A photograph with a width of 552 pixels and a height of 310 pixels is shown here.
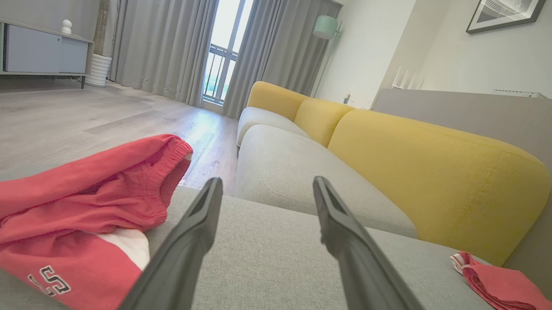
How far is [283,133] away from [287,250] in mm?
1158

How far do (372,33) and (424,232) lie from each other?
2145 mm

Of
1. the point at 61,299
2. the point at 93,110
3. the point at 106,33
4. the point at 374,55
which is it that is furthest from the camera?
the point at 106,33

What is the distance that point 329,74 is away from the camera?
3164 mm

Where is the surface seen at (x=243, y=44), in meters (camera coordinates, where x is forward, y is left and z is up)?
(3.449, 0.473, 1.618)

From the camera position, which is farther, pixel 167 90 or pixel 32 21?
pixel 167 90

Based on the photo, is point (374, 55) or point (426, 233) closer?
point (426, 233)

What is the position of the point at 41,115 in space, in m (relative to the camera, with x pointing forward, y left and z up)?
(1.362, 1.484, 0.252)

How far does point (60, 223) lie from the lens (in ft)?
0.616

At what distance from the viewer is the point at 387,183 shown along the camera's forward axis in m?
1.016

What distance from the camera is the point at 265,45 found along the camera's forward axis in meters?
3.484

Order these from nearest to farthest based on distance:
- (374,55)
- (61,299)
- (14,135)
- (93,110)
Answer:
(61,299)
(14,135)
(93,110)
(374,55)

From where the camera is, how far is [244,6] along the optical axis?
3448mm

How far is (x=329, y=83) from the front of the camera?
3066 mm

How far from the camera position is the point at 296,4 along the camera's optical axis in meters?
3.400

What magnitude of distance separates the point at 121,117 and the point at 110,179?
6.573 feet

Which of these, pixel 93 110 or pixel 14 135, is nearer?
pixel 14 135

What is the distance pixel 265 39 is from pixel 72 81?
98.65 inches

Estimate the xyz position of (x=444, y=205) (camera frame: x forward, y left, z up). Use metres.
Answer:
(0.746, -0.538, -0.163)

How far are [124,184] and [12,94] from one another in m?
2.217

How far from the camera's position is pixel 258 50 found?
349.3 centimetres

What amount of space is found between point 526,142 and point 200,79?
3.492 meters

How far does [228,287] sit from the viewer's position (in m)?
0.233
